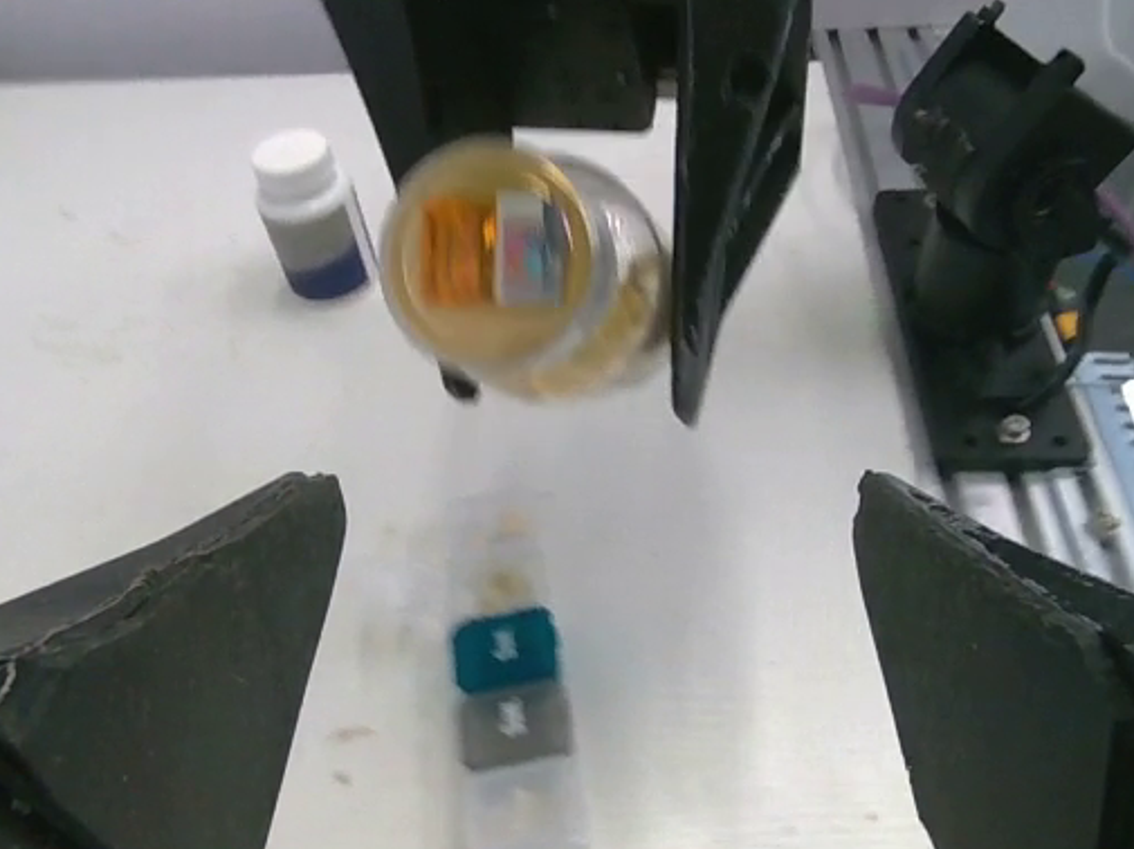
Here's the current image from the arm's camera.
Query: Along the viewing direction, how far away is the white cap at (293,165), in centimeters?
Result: 43.2 cm
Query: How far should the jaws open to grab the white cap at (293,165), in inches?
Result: 1.5 in
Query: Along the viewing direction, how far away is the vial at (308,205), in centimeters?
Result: 44.2 cm
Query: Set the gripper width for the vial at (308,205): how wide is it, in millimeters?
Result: 47 mm
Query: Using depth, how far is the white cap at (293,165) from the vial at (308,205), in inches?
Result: 0.8 in
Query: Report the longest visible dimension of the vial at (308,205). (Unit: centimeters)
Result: 8.8 cm
